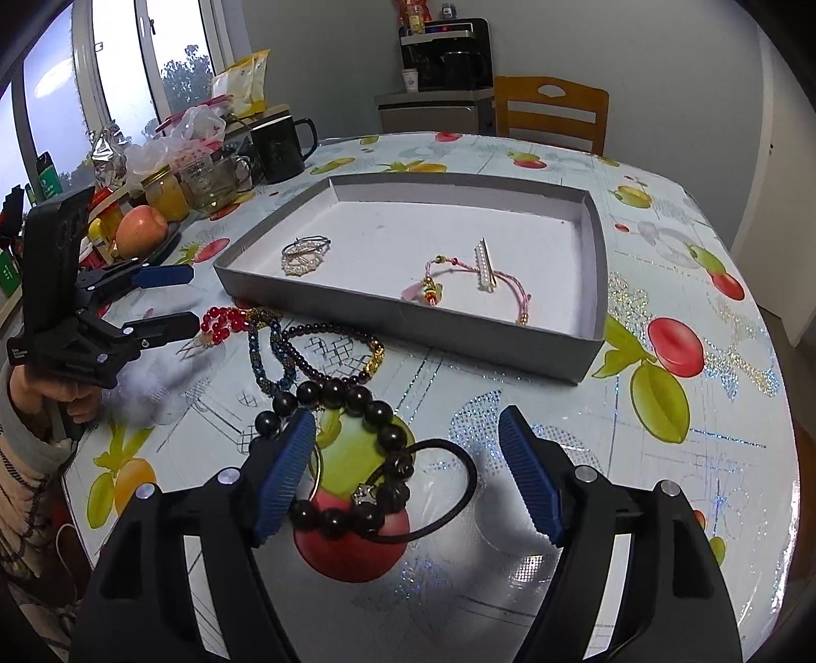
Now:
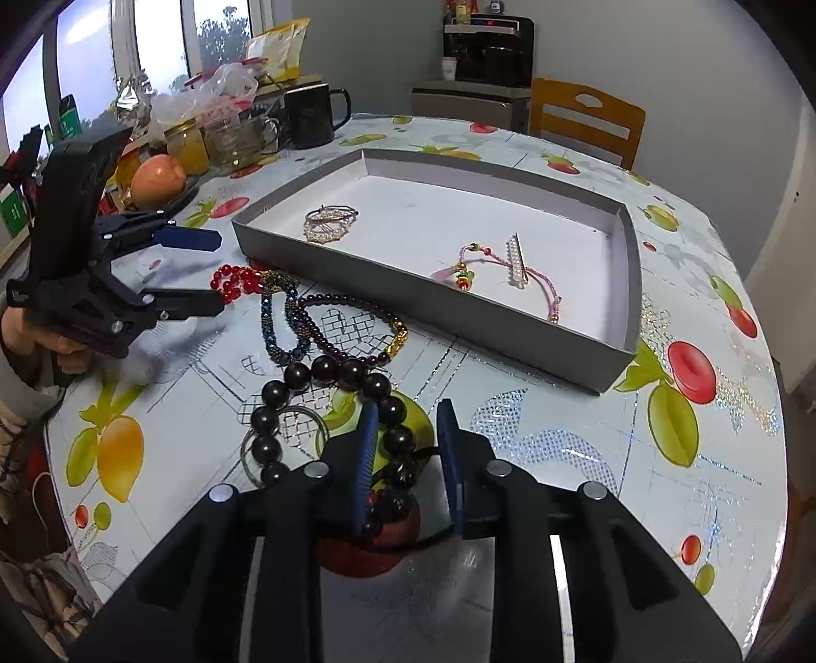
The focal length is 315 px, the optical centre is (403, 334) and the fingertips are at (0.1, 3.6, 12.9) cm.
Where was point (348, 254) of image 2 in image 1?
[321, 285]
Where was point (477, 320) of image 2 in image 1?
[447, 330]
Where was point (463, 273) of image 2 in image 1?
[430, 287]
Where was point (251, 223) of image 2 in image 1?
[231, 265]
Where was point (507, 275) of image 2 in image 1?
[476, 281]
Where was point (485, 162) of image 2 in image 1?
[449, 173]
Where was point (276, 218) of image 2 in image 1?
[255, 256]
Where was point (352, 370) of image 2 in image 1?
[333, 389]
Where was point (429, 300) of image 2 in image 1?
[401, 318]
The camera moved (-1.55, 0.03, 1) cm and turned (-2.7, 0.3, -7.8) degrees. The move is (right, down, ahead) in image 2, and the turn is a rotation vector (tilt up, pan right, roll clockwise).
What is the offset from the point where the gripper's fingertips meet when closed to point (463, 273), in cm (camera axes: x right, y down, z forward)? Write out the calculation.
Match in image 1: (430, 287)
Lens distortion: small
With the camera's turn undone = (430, 287) rotated by (2.7, -0.3, 7.8) degrees = (436, 276)
Parallax in x = 436 - 463 = -27 px
Pixels from centre = 436 - 403 = 33 px
Depth = (focal length * move right - pixels from centre * move ahead) / parallax = (315 * (-1.55) - 33 * 1) / (-27) = (-488.25 - 33) / (-27) = -521.25 / (-27) = 19.3 cm
Right of the camera: about 3.8 cm
Down from the camera: about -3.9 cm
From the fingertips = (right, down, depth) - fingertips = (3.8, -3.9, 19.3) - (0.1, 3.6, 12.9) = (3.7, -7.5, 6.4) cm
Between the fingers? no
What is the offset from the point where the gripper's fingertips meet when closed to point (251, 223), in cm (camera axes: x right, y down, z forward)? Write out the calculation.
Match in image 1: (231, 265)
Lens distortion: too large to triangulate
Estimated depth: about 23.9 cm
Right of the camera: about -13.3 cm
Down from the camera: about -9.8 cm
From the fingertips = (right, down, depth) - fingertips = (-13.3, -9.8, 23.9) - (0.1, 3.6, 12.9) = (-13.4, -13.4, 11.0) cm
Between the fingers? no
